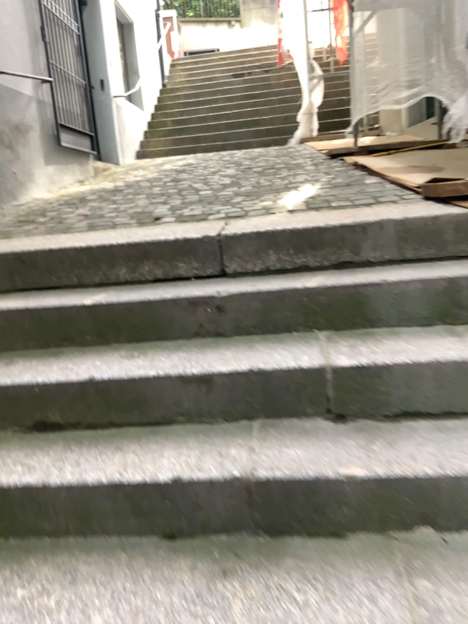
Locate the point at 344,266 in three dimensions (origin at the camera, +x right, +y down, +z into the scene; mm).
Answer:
(411, -147, 1948)

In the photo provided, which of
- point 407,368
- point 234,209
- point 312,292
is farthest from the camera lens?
point 234,209

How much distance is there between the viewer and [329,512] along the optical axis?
1.25m

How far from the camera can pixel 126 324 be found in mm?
1828

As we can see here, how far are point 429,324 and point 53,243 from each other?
147 centimetres

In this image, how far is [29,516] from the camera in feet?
4.43

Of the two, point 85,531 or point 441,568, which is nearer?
point 441,568

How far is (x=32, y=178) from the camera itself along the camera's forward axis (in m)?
3.94

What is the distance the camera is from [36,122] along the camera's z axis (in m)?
4.13

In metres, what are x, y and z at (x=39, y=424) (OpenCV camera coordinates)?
(-0.61, 0.37, 1.64)

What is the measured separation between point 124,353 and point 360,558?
0.98m

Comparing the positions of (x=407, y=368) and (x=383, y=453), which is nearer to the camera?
(x=383, y=453)

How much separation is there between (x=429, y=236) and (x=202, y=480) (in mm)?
1255

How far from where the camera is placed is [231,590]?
1.12 m

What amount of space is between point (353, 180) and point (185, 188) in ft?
3.54

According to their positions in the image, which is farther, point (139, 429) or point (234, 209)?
point (234, 209)

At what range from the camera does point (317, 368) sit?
59.6 inches

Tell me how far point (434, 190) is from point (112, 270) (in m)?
1.32

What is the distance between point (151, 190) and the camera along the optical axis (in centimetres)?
352

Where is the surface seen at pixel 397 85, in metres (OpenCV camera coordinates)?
(0.92, -1.24, 2.95)

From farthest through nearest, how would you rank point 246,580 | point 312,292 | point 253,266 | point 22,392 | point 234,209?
point 234,209 → point 253,266 → point 312,292 → point 22,392 → point 246,580

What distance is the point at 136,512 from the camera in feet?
4.32

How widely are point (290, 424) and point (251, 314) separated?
0.42 metres
